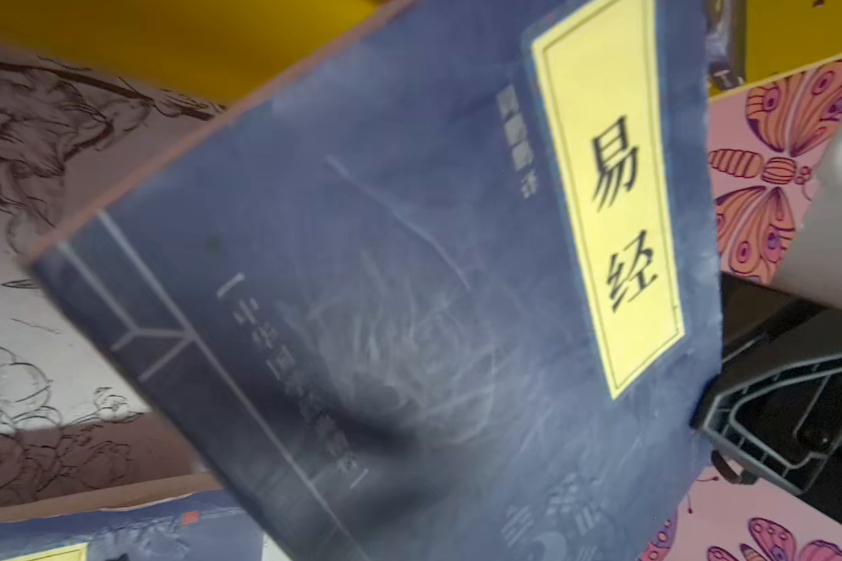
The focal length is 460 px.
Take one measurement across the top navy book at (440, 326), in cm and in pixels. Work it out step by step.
Actual size ≈ 12.9 cm
Opposite edges: (246, 507), (704, 83)
Apparent size = √((704 − 246)² + (507 − 83)²) = 624 px
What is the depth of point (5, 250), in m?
0.209
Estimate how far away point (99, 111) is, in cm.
24.1
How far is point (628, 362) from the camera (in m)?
0.129
